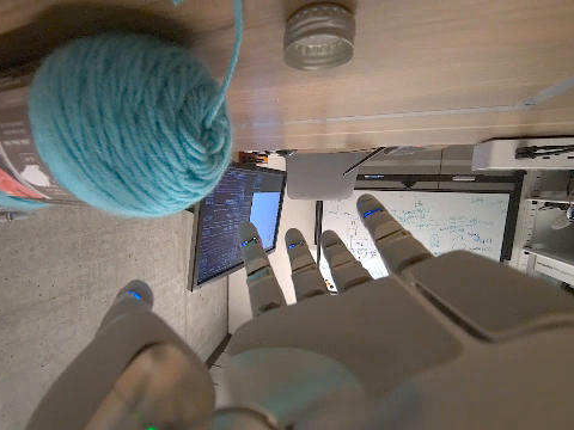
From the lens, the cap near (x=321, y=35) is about 13.5 cm away.
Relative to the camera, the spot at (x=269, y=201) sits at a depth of 120.2 cm.
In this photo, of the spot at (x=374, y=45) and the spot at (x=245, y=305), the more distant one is the spot at (x=245, y=305).
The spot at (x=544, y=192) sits 188.4 cm from the camera.
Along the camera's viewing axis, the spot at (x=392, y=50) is 18.8 cm out.
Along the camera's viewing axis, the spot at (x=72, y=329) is 102.2 cm out.
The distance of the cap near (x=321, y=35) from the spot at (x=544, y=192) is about 233.5 cm.
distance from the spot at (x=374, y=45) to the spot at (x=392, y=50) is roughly 1.5 cm
